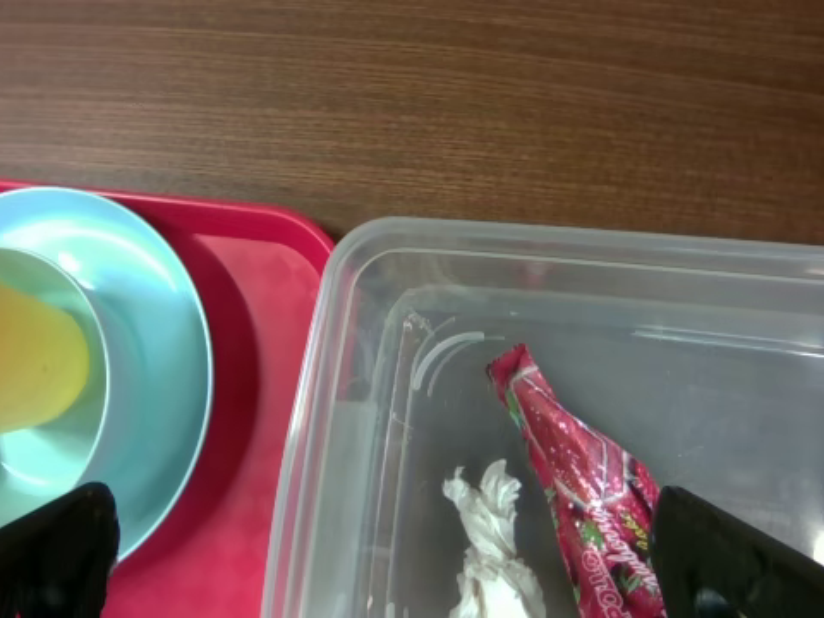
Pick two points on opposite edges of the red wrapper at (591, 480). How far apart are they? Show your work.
True size ≈ 3.6 cm
Endpoints: (548, 497), (637, 463)
Apparent size = √((637 - 548)² + (497 - 463)²) = 95 px
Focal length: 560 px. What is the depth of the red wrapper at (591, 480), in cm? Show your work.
Depth = focal length × true size / apparent size = 560 × 3.6 / 95 = 21.2 cm
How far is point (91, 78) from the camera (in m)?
0.296
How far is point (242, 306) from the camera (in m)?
0.261
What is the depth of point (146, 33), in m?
0.295
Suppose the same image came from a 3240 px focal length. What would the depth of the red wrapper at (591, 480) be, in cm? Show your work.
Depth = focal length × true size / apparent size = 3240 × 3.6 / 95 = 122.8 cm
